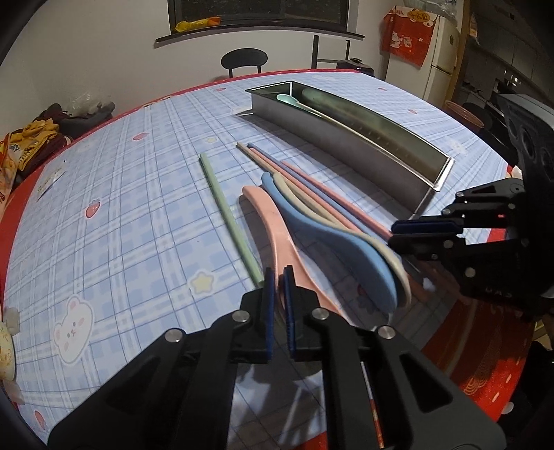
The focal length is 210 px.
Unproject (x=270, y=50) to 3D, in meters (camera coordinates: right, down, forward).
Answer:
(-0.041, -1.097, 1.032)

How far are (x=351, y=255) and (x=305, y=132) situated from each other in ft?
0.559

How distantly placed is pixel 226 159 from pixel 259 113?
0.118m

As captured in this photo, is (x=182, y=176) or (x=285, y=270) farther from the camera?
(x=182, y=176)

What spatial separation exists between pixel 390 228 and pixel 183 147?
25.2cm

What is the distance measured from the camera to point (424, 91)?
3.897ft

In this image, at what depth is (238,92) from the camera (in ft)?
1.264

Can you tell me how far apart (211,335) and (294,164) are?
0.185m

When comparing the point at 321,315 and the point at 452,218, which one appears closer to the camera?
the point at 321,315

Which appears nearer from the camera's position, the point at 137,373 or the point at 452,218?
the point at 137,373

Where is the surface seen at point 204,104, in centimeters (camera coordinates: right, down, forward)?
(-13.7, -22.4, 34.4)

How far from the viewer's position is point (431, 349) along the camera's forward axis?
3.92 inches

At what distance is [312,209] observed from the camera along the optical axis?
6.76 inches

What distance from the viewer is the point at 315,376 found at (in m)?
0.099

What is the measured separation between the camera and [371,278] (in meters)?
0.117

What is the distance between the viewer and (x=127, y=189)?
0.645ft

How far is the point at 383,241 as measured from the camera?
155 mm

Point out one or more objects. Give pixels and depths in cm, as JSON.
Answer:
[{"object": "pale green chopstick", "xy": [225, 211], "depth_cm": 17.5}, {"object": "pink plastic spoon", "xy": [277, 235], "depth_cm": 13.8}]
